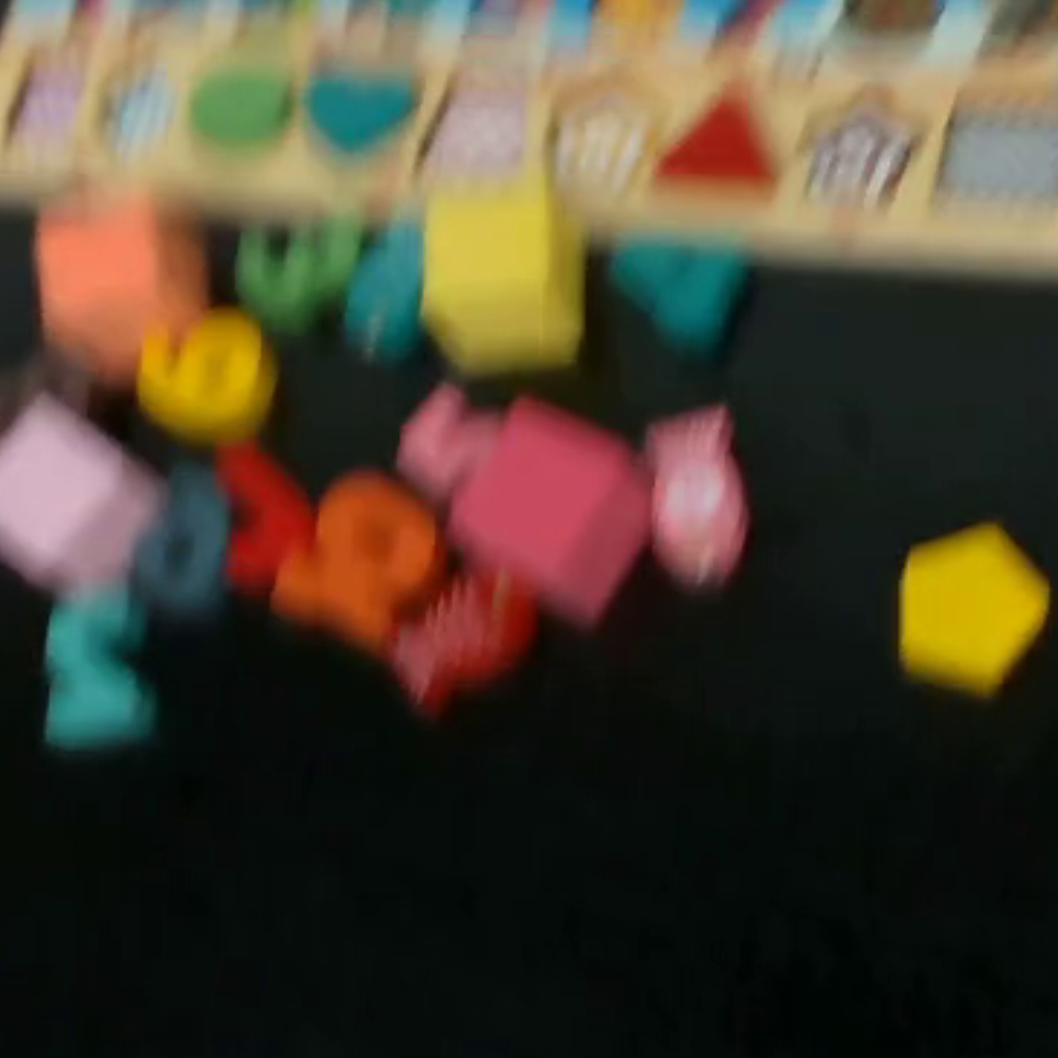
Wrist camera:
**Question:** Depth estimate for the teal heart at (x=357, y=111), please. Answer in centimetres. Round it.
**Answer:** 51 centimetres

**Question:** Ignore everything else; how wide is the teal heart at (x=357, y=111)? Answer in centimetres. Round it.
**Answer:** 3 centimetres

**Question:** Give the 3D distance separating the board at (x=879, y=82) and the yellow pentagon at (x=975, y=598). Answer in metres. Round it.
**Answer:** 0.15 metres

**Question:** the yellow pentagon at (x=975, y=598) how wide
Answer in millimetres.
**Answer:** 33 millimetres

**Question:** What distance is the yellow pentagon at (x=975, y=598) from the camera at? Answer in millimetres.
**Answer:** 417 millimetres

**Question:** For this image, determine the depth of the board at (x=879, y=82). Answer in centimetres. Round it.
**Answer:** 47 centimetres

